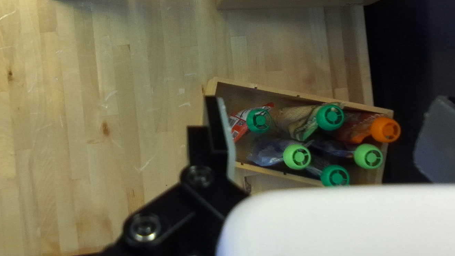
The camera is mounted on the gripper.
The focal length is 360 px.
From this photo, how wide is the orange cap in cm? Roughly is fine. Format: JSON

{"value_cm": 4}

What's the distance from my viewpoint to the orange cap in cm? Roughly is fine. Format: JSON

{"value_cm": 45}

